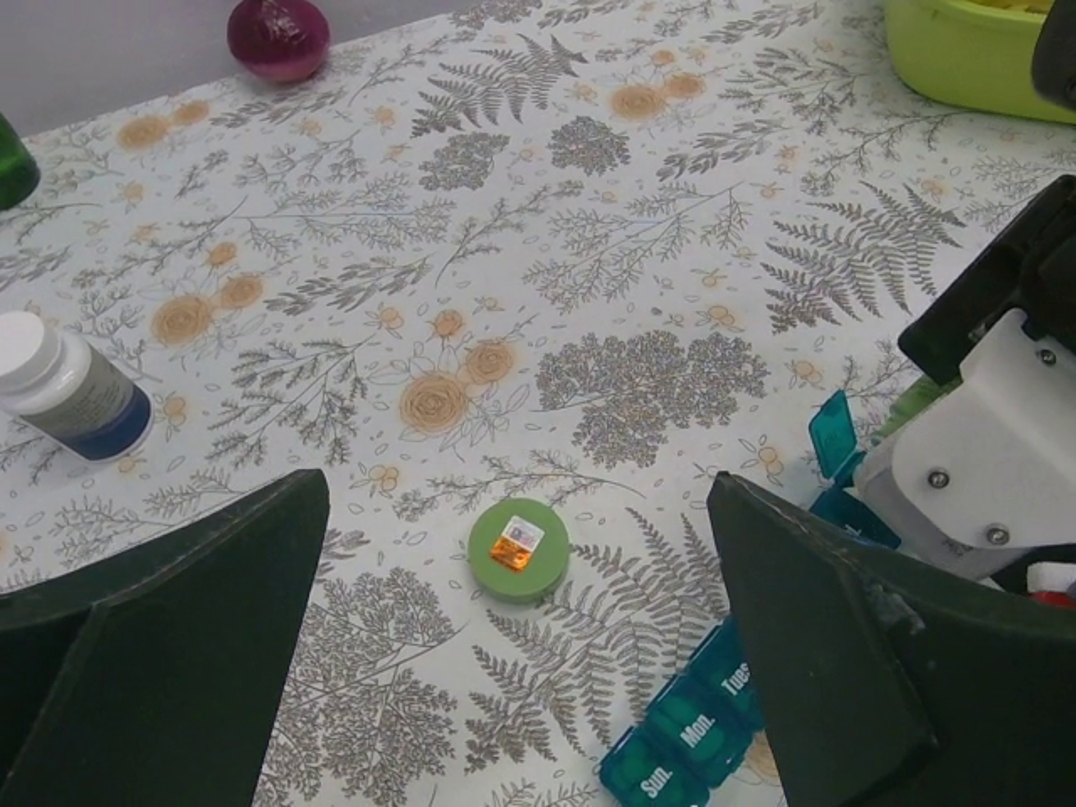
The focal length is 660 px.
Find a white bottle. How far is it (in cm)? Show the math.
Position in the image: (61, 387)
Edges: (39, 431), (90, 346)
Apparent size = sqrt((90 - 39)^2 + (431 - 346)^2) = 99 px
True size: about 5.0 cm
Distance from the camera = focal length * true size / apparent size = 660 * 5.0 / 99 = 33.3 cm
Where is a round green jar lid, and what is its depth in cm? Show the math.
Position in the image: (528, 584)
Edges: (518, 498), (518, 602)
Apparent size = 602 - 498 = 104 px
True size: about 5.1 cm
Distance from the camera = focal length * true size / apparent size = 660 * 5.1 / 104 = 32.4 cm
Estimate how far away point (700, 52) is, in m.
0.517
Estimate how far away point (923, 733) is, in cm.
7.1
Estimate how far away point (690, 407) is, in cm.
36.8
